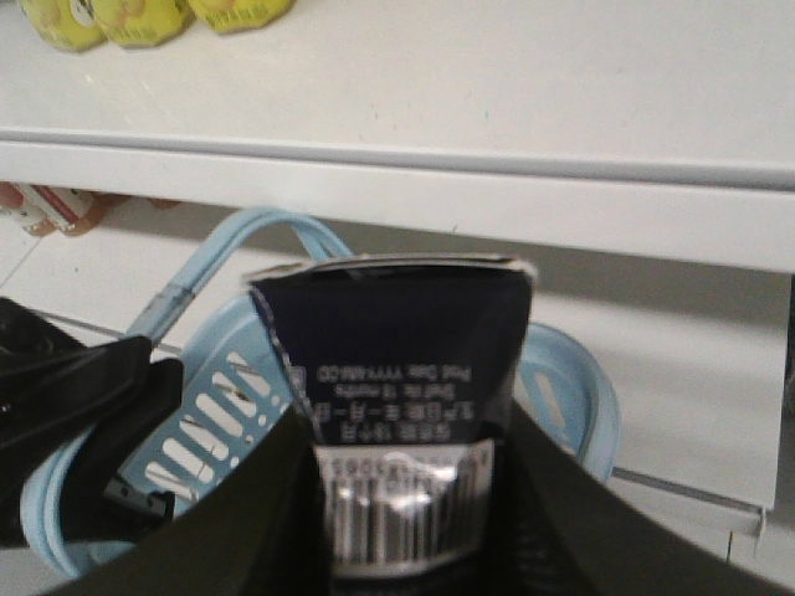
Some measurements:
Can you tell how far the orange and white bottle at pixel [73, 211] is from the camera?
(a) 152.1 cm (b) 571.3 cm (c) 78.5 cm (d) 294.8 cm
c
